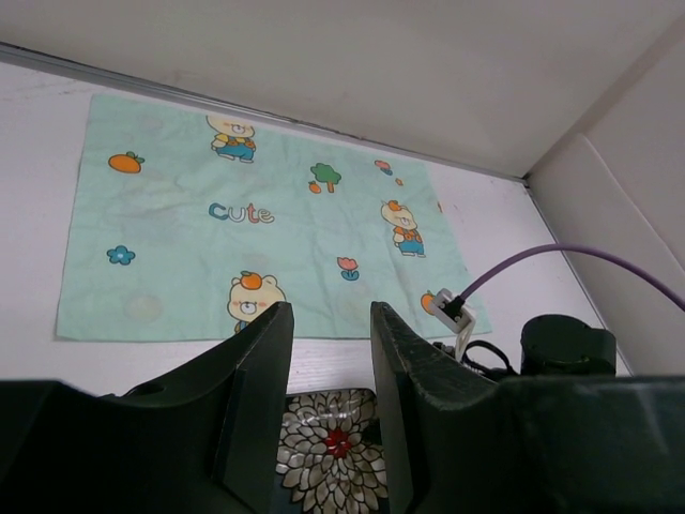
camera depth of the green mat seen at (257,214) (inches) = 22
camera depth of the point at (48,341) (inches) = 15
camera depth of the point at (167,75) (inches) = 24
